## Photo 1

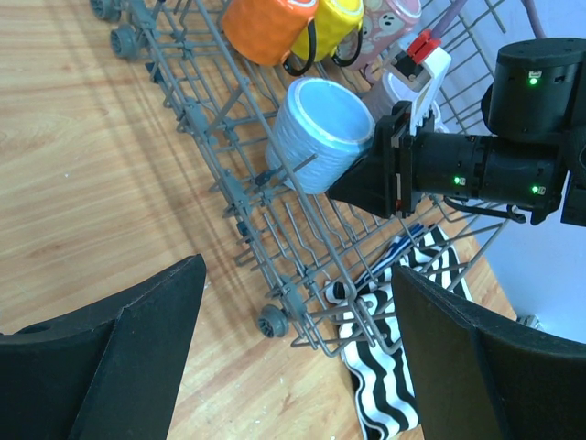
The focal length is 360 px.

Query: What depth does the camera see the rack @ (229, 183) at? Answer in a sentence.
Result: Measured from the camera, the rack @ (229, 183) is 315 mm away.
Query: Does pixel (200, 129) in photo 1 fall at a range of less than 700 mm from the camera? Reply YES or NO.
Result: YES
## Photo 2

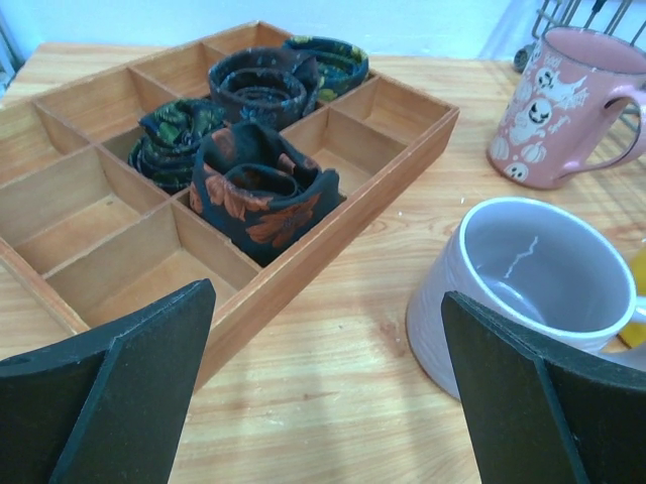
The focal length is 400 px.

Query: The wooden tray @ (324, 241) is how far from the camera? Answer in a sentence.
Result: From the lens, the wooden tray @ (324, 241) is about 258 mm away.
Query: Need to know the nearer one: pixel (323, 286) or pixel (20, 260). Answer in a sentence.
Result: Of pixel (323, 286) and pixel (20, 260), the lower depth value goes to pixel (20, 260).
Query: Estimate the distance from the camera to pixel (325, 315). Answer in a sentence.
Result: The depth of pixel (325, 315) is 262 mm.
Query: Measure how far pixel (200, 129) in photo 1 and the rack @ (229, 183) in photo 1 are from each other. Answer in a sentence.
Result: As the crow flies, pixel (200, 129) in photo 1 to the rack @ (229, 183) in photo 1 is 55 mm.
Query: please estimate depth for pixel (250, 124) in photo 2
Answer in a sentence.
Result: The distance from the camera to pixel (250, 124) in photo 2 is 269 mm.
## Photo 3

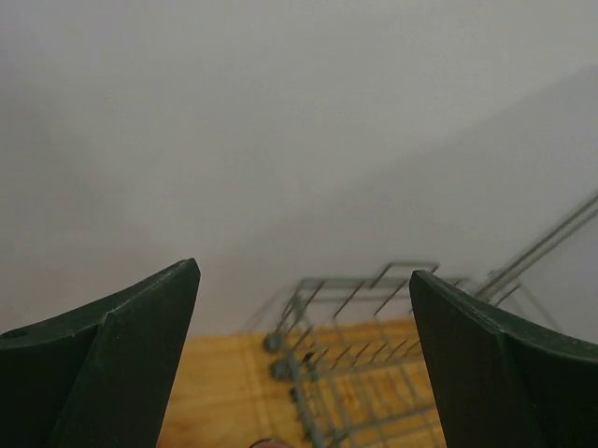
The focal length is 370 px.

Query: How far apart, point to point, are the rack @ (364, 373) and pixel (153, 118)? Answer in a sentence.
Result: The rack @ (364, 373) and pixel (153, 118) sit about 596 mm from each other.
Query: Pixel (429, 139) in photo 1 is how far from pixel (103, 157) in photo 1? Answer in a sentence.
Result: Taking depth into account, pixel (103, 157) in photo 1 and pixel (429, 139) in photo 1 are 307 mm apart.
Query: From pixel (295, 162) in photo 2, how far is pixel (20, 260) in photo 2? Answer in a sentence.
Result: The straight-line distance between pixel (295, 162) in photo 2 and pixel (20, 260) in photo 2 is 166 mm.
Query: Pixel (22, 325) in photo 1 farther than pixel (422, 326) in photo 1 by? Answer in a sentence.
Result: The depth offset of pixel (22, 325) in photo 1 relative to pixel (422, 326) in photo 1 is 161 mm.
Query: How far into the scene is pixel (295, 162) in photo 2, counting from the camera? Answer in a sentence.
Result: Looking through the camera, pixel (295, 162) in photo 2 is about 264 mm away.
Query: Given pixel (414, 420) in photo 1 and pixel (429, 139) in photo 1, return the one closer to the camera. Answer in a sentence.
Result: The nearer to the camera, of pixel (414, 420) in photo 1 and pixel (429, 139) in photo 1, is pixel (429, 139) in photo 1.
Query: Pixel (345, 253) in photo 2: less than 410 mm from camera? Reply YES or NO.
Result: YES
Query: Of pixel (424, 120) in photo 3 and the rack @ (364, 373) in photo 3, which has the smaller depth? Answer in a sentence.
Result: In the comparison between pixel (424, 120) in photo 3 and the rack @ (364, 373) in photo 3, the closer to the camera is pixel (424, 120) in photo 3.
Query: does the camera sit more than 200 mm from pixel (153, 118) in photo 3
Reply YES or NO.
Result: YES
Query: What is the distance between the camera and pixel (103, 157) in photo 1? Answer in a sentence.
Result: From the lens, pixel (103, 157) in photo 1 is about 343 mm away.
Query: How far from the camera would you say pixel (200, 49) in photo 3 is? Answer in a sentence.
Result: In camera coordinates, pixel (200, 49) in photo 3 has a depth of 286 mm.
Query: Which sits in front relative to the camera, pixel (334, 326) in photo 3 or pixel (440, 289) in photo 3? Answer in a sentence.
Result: Between pixel (334, 326) in photo 3 and pixel (440, 289) in photo 3, the one that comes first in depth is pixel (440, 289) in photo 3.
